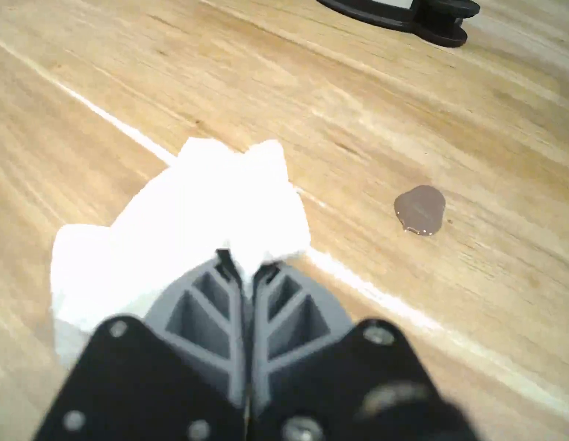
Determine the distance from pixel 11,63 to pixel 430,298.
a. 84 cm
b. 28 cm
c. 49 cm
b
Determine the distance from pixel 373,170 to pixel 160,222.
a. 19 cm
b. 12 cm
b
Determine the distance from pixel 42,151 to pixel 444,195.
a. 6 cm
b. 39 cm
c. 11 cm
d. 21 cm
d
How far does the camera sit from pixel 42,151?
a. 31 cm
b. 16 cm
b
Okay, pixel 48,37 versus pixel 373,170: which one's closer to the camera?
a. pixel 373,170
b. pixel 48,37
a
Give me the depth of pixel 11,63.
a. 20 cm
b. 13 cm
a
